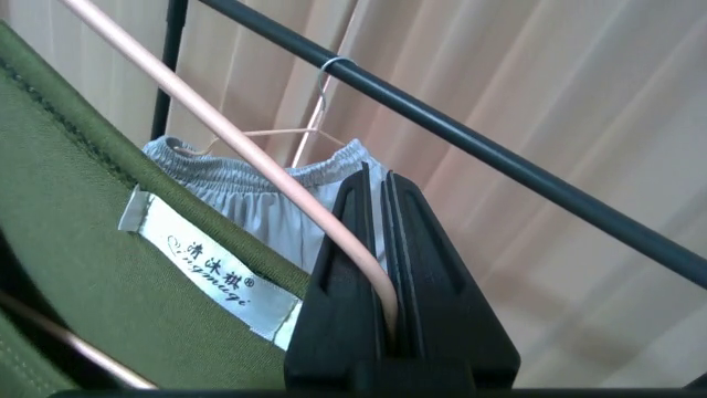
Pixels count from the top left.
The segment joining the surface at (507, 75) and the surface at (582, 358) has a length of 49.9 centimeters.
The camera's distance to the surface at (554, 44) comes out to 43.8 centimeters.
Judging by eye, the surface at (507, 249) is 57.4 centimeters from the camera.
